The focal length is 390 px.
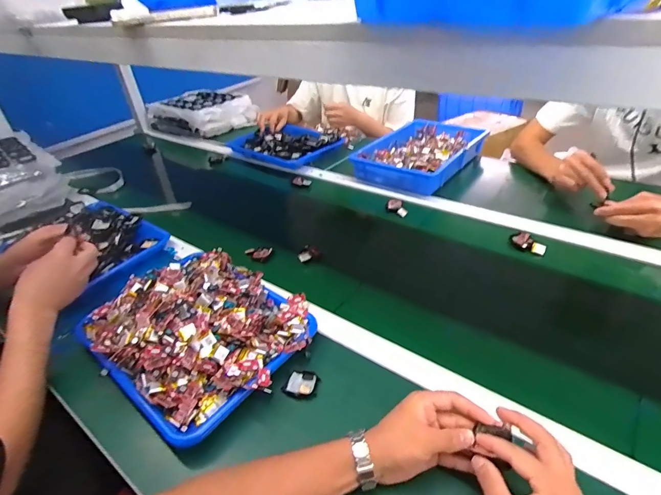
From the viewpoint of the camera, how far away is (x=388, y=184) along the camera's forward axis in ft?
3.12

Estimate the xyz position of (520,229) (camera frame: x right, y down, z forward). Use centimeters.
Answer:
(36.7, -3.4, 74.8)

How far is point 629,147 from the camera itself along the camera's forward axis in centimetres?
91.2

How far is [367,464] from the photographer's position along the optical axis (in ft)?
1.26

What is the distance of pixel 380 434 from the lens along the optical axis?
0.40 metres

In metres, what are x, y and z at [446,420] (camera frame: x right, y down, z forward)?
(0.123, 0.183, 0.409)

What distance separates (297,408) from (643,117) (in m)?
0.95

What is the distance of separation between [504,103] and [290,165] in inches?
81.54

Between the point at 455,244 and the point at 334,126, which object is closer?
the point at 455,244

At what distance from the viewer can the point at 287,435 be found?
486 mm

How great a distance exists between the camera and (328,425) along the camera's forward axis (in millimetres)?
483

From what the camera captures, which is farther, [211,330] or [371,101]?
[371,101]

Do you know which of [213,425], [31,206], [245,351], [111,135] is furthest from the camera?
[111,135]

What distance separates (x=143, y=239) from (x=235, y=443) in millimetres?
519

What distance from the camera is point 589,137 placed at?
3.113 ft

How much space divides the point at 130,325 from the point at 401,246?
1.640 ft

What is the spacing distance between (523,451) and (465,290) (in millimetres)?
440

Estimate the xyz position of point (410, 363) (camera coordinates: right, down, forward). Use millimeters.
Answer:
(114, 166, 552)

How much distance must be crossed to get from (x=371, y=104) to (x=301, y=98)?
11.62 inches

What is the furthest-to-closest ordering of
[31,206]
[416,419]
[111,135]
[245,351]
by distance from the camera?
[111,135]
[31,206]
[245,351]
[416,419]

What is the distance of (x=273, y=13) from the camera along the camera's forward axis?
23.12 inches

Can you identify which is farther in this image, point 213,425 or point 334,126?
point 334,126

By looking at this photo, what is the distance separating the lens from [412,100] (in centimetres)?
120.7
